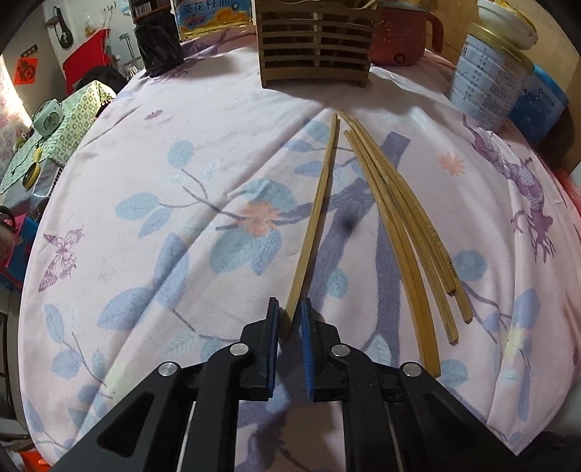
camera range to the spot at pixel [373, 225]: 0.15 metres
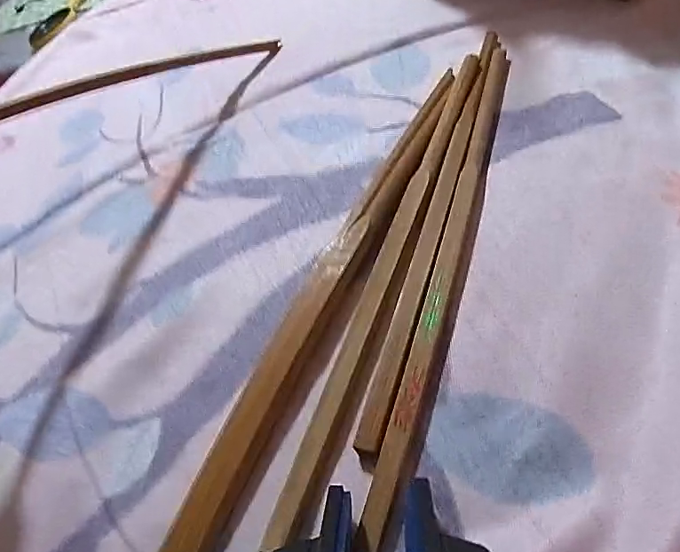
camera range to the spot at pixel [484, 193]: 0.17 metres
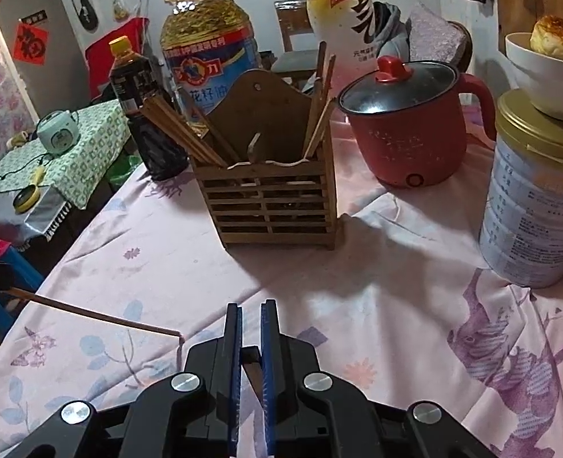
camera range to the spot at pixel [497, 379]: 0.25 metres
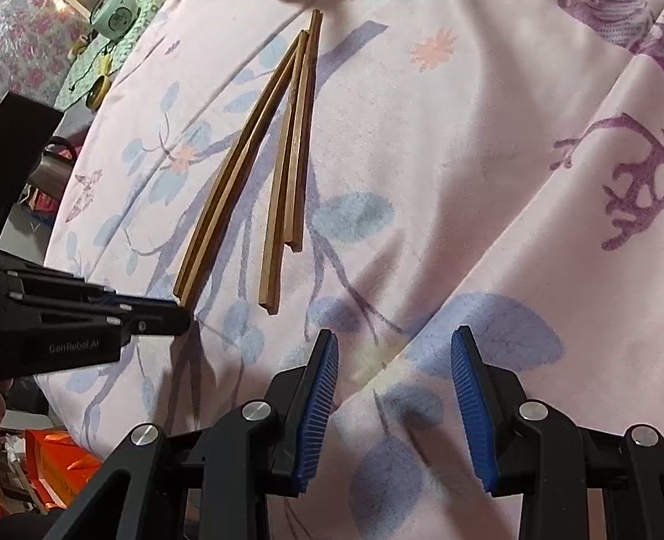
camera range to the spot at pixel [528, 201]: 0.15 metres
